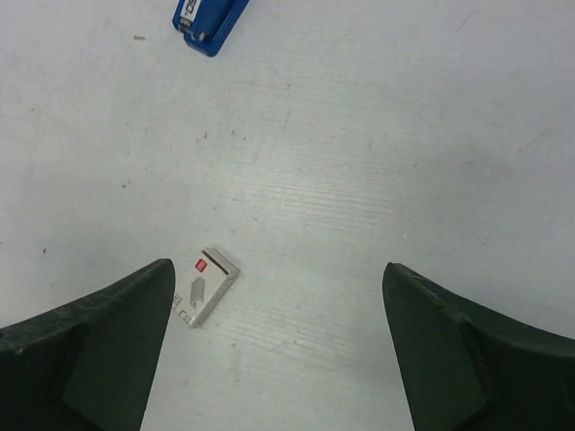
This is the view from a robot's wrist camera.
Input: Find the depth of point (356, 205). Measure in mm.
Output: Estimated at 285 mm.
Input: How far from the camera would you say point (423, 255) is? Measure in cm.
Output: It's about 27 cm away.
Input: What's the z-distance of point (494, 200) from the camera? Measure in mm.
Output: Looks like 265 mm.
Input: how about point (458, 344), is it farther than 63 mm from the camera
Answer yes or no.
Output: Yes
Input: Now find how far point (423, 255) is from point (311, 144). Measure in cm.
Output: My estimate is 12 cm.
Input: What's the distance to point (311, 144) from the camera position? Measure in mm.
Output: Depth: 296 mm.
